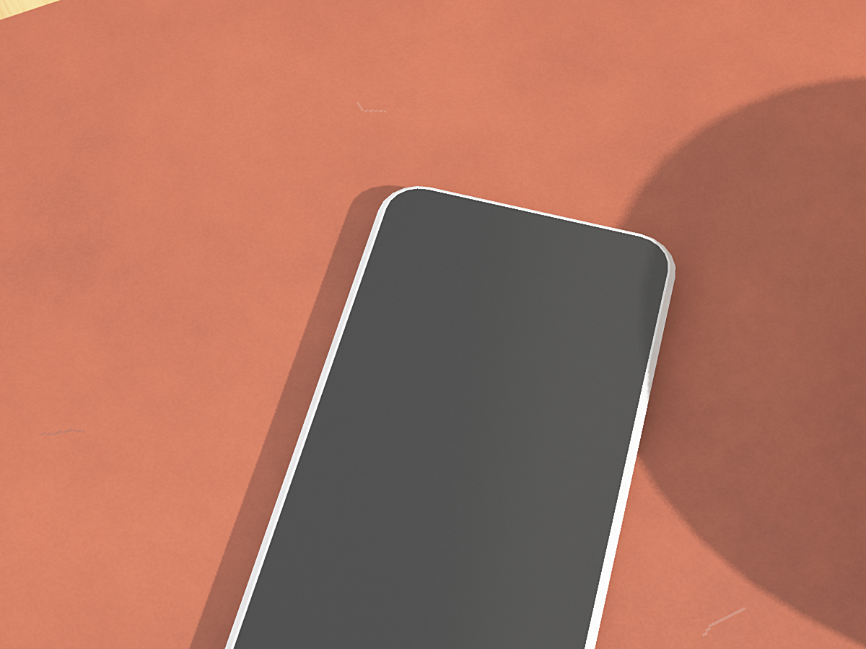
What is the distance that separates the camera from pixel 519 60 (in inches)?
16.55

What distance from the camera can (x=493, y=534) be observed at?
33.7 cm

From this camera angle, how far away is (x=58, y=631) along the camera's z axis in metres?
0.332

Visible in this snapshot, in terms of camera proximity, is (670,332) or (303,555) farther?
(670,332)

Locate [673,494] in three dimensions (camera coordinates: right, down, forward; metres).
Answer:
(0.054, 0.038, 0.352)

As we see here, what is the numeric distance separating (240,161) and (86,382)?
7.2cm

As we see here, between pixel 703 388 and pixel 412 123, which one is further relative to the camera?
pixel 412 123

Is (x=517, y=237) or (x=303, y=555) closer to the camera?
(x=303, y=555)

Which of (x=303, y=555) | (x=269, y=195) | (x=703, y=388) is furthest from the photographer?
(x=269, y=195)

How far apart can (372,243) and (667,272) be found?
0.231 feet

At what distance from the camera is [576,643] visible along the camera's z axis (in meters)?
0.324

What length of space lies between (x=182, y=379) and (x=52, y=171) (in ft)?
0.232

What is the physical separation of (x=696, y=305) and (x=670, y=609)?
0.258ft

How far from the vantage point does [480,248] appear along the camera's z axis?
37.7 cm

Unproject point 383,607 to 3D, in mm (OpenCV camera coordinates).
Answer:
(-10, 59, 328)

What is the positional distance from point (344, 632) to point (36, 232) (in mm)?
132

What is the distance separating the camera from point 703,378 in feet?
1.210

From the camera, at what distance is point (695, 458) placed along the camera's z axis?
1.173ft

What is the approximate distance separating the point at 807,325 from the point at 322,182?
12.4cm

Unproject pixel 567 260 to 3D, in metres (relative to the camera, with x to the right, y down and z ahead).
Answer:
(0.032, -0.015, 0.376)

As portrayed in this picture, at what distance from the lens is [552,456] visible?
1.140ft

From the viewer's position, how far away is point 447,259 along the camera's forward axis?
375 mm

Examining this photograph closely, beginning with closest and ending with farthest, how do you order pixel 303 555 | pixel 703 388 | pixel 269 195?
pixel 303 555 < pixel 703 388 < pixel 269 195
